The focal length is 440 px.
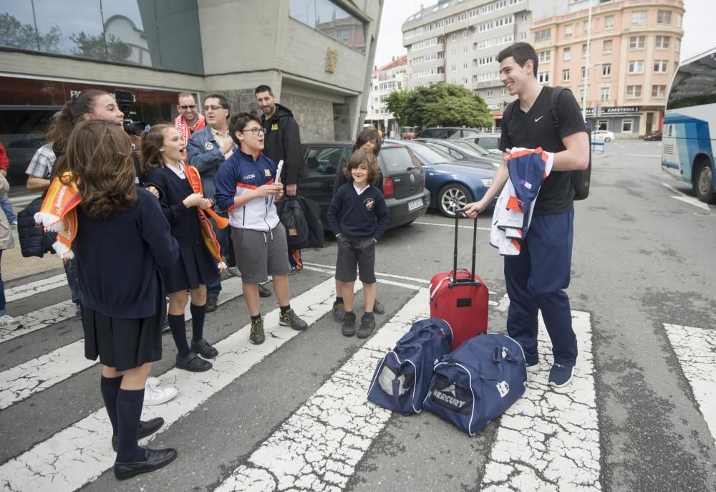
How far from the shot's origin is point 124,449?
227cm

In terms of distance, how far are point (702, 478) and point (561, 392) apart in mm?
872

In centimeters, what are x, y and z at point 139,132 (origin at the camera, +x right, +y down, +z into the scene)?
(-190, -98, 381)

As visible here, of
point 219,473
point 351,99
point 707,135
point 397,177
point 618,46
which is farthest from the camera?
point 618,46

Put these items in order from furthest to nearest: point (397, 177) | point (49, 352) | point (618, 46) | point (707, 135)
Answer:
1. point (618, 46)
2. point (707, 135)
3. point (397, 177)
4. point (49, 352)

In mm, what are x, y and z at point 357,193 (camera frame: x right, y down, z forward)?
(-3, -469, 3932)

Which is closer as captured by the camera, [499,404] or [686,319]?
[499,404]

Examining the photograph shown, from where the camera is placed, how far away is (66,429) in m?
2.75

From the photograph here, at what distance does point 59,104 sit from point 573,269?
1062cm

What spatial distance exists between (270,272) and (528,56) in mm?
2657

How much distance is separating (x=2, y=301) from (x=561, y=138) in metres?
5.18

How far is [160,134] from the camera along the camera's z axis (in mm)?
3104

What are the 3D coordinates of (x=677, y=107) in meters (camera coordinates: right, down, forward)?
(8.01, -3.46, 10.98)

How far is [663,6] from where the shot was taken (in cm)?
5291

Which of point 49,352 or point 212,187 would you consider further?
point 212,187

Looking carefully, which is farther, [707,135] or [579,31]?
[579,31]

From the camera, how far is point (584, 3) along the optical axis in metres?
60.1

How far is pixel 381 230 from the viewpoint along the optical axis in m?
4.00

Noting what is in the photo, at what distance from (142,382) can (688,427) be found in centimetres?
313

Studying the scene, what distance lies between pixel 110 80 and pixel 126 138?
10.2 meters

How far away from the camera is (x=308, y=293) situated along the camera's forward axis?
5.08 metres

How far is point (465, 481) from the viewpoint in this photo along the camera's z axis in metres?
2.24

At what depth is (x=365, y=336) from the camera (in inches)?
153
